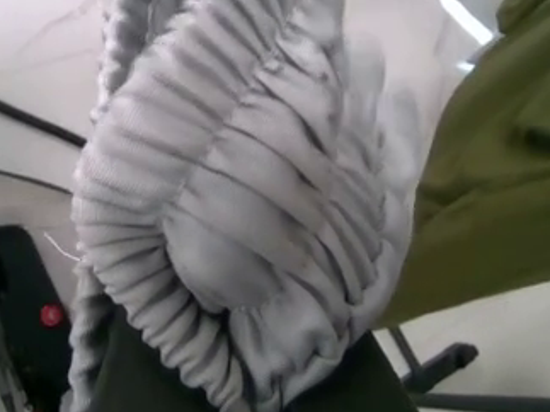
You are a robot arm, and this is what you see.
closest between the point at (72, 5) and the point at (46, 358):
the point at (46, 358)
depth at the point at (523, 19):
66.4 cm
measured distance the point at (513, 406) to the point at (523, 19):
49.7 cm
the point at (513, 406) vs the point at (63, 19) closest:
the point at (513, 406)
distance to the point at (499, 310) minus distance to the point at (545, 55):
64.7 cm
